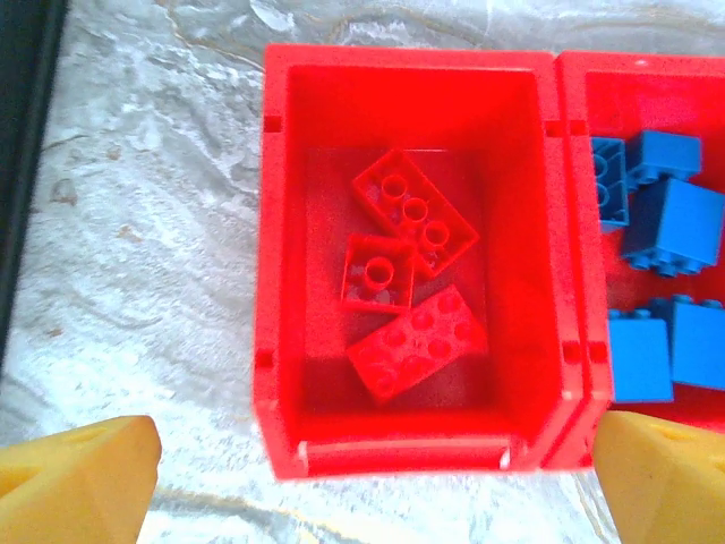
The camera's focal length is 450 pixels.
Euclidean distance to the blue lego at pixel (x=638, y=337) from fingertips - 17.5 cm
claw tip to the small red plastic lego brick at pixel (x=438, y=331) distance - 13.1 cm
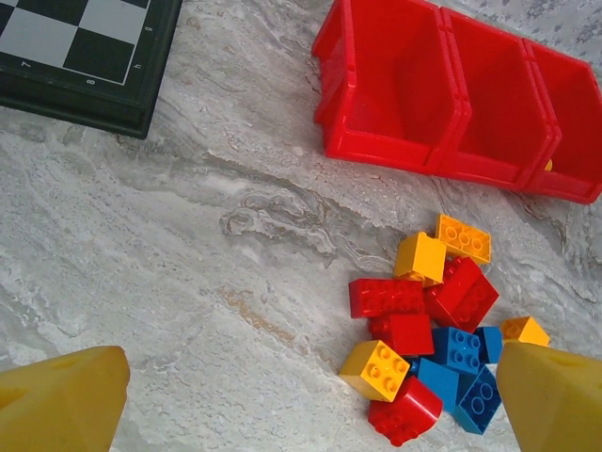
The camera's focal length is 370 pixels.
Euclidean distance to the red lego at pixel (x=402, y=419) from fingertips - 21.8 cm
claw tip to the blue lego at pixel (x=456, y=346) distance - 25.2 cm
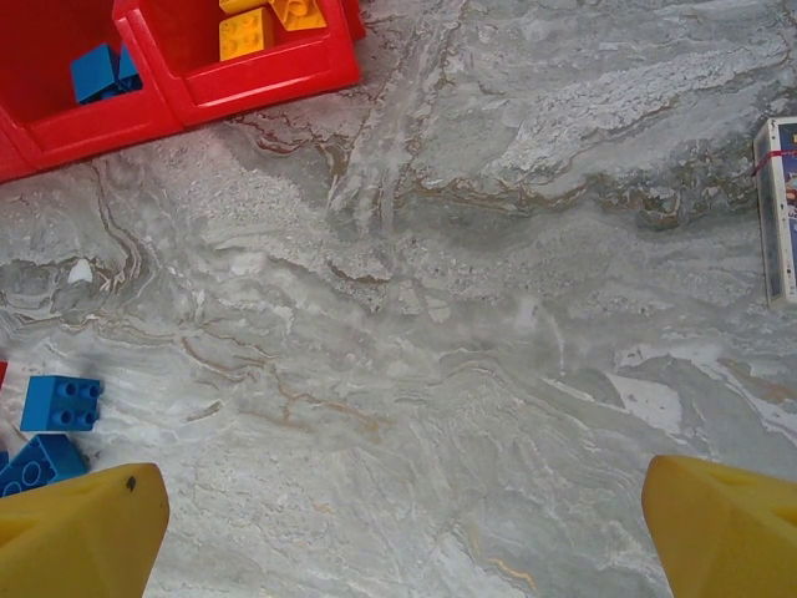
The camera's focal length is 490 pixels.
Euclidean distance to the small printed box at pixel (x=776, y=140) from fingertips - 24.0 cm
claw tip to the red tray at pixel (x=176, y=31) distance - 32.2 cm
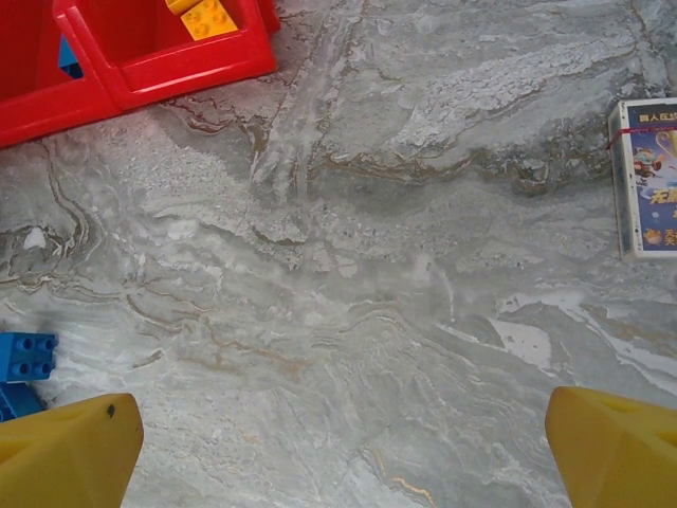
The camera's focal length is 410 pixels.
Euclidean distance to the small printed box at pixel (x=642, y=126) from fingertips - 23.1 cm
claw tip to the blue lego at pixel (x=26, y=354) distance - 28.3 cm
